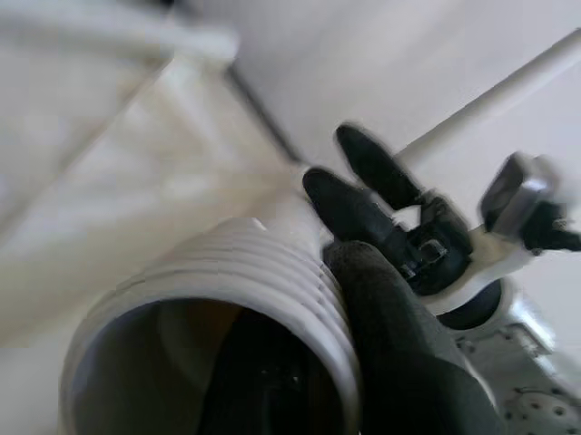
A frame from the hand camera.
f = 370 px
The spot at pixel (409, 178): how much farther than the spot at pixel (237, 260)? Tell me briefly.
Approximately 17.7 centimeters.
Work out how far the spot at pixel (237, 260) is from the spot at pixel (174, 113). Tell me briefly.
Somewhere around 42.7 centimeters.
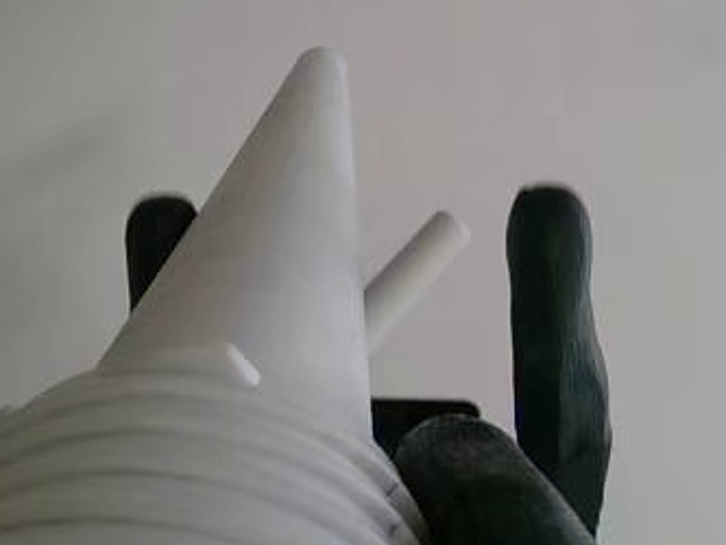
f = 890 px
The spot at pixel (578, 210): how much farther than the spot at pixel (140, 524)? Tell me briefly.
Approximately 9.6 centimeters.
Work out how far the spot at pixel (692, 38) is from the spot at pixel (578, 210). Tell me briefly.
Somewhere around 55.5 centimeters.
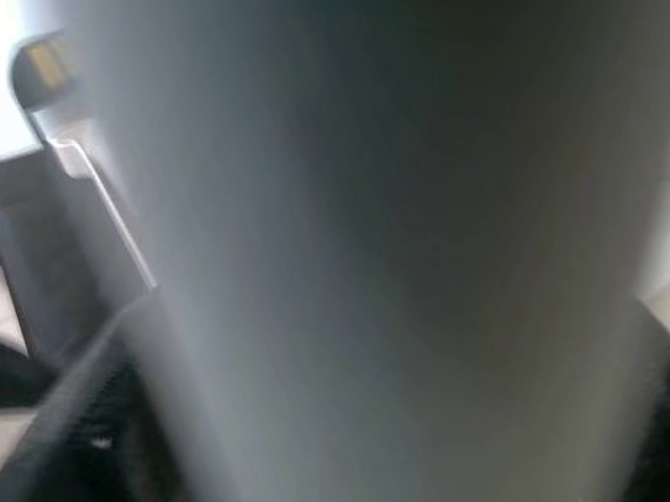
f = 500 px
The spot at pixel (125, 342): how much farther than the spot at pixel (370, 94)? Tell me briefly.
Approximately 2.9 centimeters.
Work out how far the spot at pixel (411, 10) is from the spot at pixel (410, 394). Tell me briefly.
Somewhere around 3.4 centimeters.
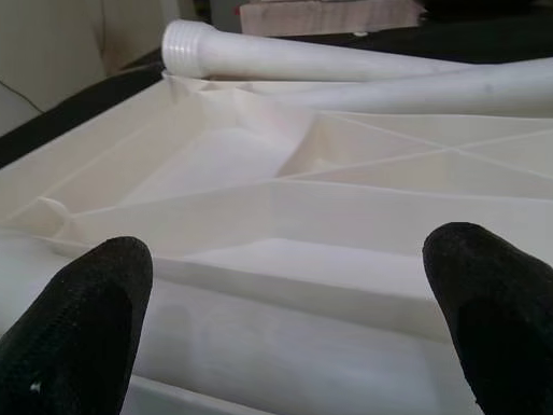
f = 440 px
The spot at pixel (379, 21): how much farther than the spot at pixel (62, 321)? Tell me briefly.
Approximately 113.5 centimeters.
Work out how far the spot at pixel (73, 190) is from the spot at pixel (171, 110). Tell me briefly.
Somewhere around 12.8 centimeters.
